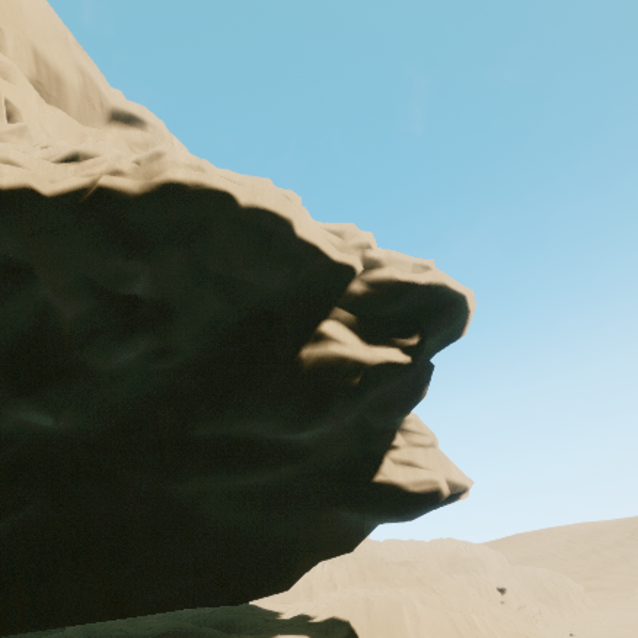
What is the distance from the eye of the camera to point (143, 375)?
29.8 feet

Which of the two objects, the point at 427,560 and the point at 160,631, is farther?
the point at 427,560

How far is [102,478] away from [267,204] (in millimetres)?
6544

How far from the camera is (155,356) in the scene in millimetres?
8869

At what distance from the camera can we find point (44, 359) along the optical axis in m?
8.04

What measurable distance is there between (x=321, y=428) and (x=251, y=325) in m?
3.00

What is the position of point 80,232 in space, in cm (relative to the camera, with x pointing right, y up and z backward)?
(-387, 140, -723)

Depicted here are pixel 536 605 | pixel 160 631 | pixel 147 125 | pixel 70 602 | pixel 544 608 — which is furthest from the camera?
pixel 544 608

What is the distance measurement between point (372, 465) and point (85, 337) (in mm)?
7135

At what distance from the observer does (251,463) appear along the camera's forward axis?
993cm

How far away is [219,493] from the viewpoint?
1031cm

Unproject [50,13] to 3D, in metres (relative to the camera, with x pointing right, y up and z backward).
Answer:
(-13.39, 15.11, -22.37)

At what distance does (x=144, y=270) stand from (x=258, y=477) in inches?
211

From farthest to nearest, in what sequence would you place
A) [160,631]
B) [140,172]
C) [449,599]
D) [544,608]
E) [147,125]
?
[544,608], [147,125], [449,599], [160,631], [140,172]

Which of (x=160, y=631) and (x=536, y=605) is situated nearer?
(x=160, y=631)

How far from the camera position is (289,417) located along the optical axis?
9.76 metres

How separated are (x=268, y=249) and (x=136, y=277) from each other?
8.06 feet

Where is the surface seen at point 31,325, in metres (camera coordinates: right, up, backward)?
(-5.14, -0.12, -7.83)

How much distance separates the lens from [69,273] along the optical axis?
755 cm

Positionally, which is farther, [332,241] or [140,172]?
[332,241]

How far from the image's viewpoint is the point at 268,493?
1070 cm

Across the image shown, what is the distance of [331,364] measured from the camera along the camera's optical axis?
31.6ft

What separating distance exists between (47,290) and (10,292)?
0.55 m
